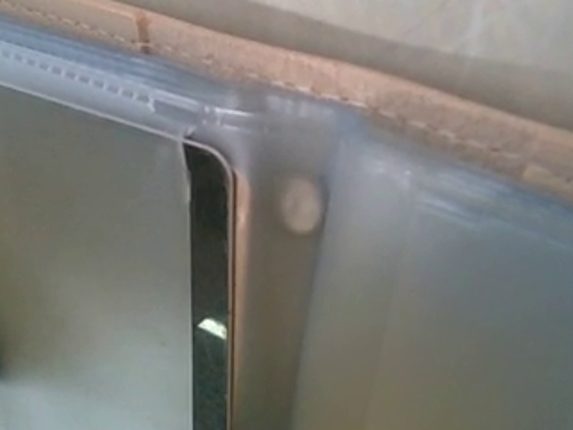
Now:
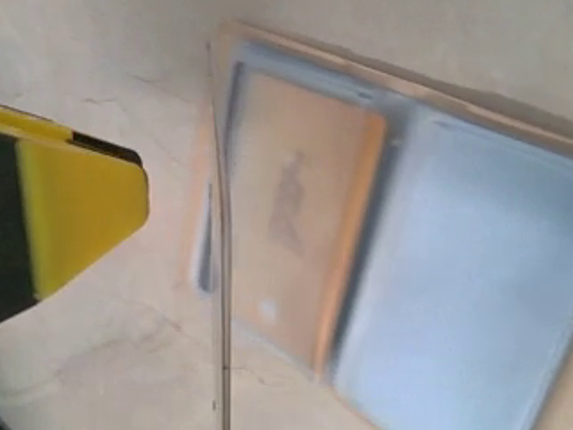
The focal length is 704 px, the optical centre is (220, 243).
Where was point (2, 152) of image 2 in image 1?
moved
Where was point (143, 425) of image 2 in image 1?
out of view
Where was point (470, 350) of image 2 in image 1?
out of view
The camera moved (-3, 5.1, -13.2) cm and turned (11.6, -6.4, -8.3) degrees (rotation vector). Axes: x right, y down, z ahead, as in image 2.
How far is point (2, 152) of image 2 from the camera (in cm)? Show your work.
In image 1: it moved, so can't triangulate
Depth by eye ≈ 14.6 cm
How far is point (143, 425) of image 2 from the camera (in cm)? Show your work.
In image 1: out of view, so can't triangulate
Depth by eye ≈ 33.2 cm
